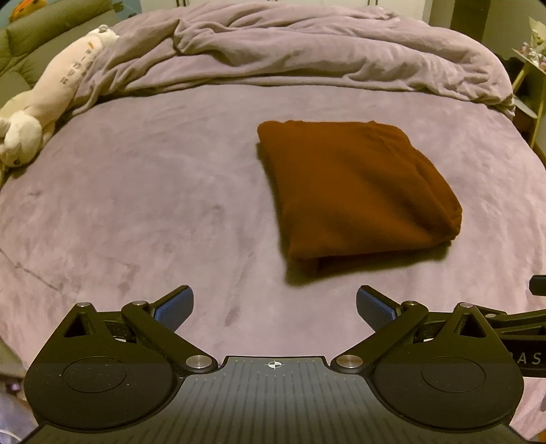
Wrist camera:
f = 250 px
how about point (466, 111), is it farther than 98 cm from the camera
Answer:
No
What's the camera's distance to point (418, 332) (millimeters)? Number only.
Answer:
80
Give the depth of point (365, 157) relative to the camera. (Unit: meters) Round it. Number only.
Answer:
0.30
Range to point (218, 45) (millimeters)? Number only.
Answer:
527
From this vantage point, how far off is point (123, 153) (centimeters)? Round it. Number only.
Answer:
42
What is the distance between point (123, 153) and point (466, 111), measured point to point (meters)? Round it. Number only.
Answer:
0.83
